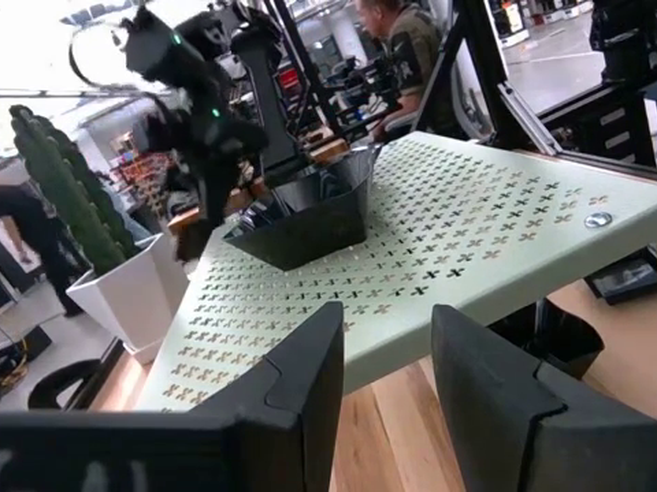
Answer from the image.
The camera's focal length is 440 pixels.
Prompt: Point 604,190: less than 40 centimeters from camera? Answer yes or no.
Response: Yes

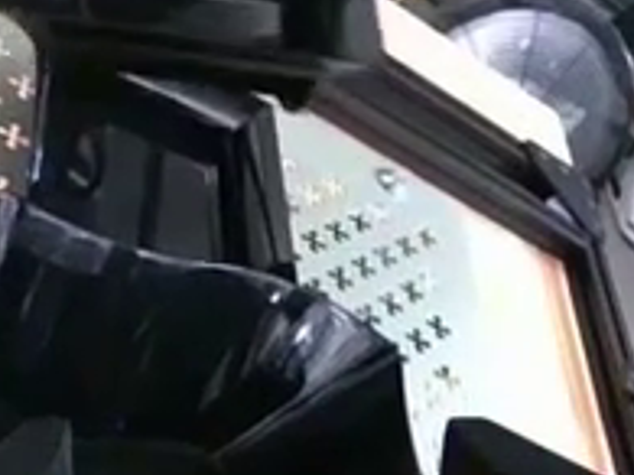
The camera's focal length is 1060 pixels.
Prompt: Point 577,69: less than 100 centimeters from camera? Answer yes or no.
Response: No

